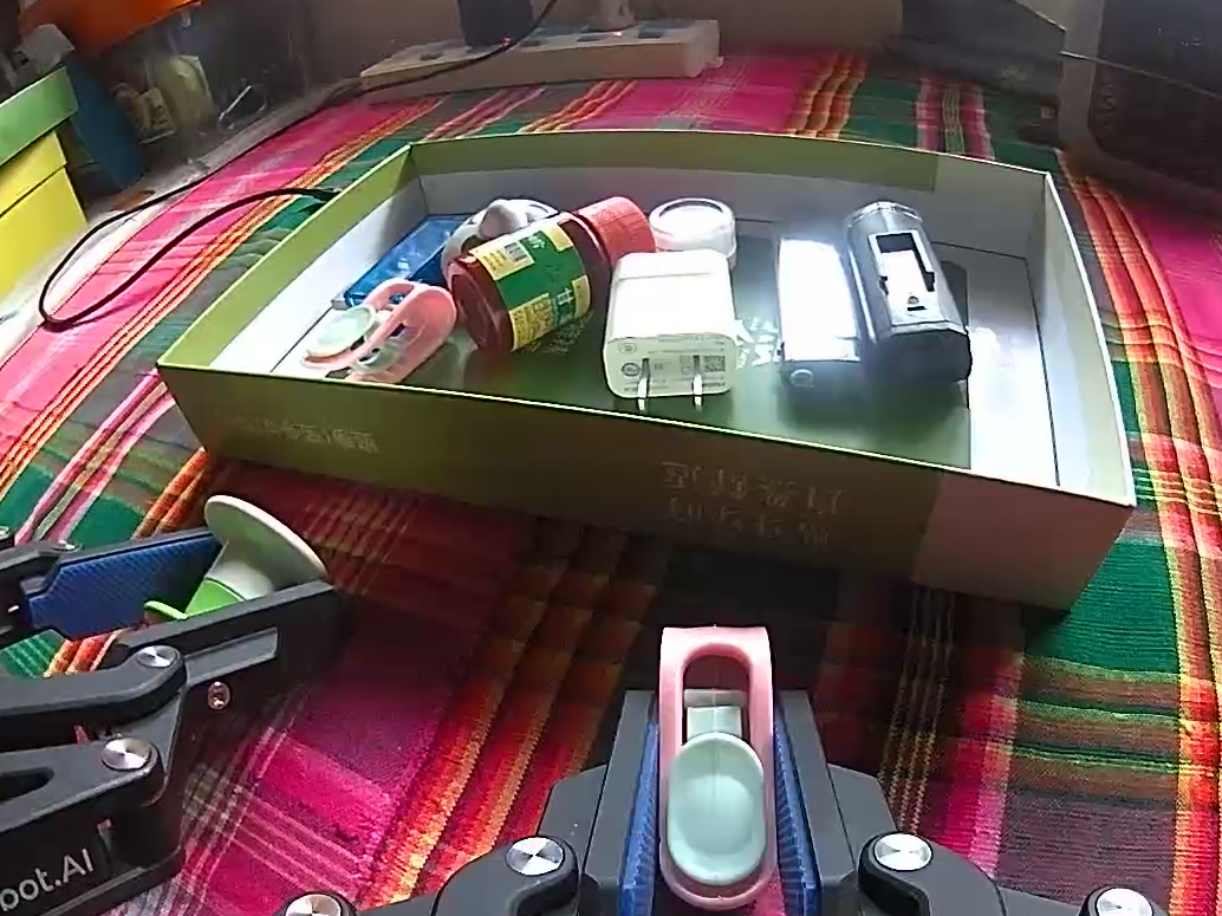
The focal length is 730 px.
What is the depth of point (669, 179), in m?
0.238
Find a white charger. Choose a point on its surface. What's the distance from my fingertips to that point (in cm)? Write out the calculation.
Where the fingertips would meet: at (713, 732), depth ≈ 12.9 cm
White charger: at (668, 312), depth ≈ 17.7 cm
Ahead = object depth - fingertip depth = 17.7 - 12.9 = 4.8 cm
Right of the fingertips ≈ -1.1 cm
Down from the fingertips ≈ -9.2 cm
Total distance = √(ahead² + right² + down²) = √(4.8² + (-1.1)² + (-9.2)²) = 10.4 cm
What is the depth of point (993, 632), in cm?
14.0
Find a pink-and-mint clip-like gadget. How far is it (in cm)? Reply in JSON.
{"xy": [714, 675], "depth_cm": 11.9}
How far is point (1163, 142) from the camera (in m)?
0.256
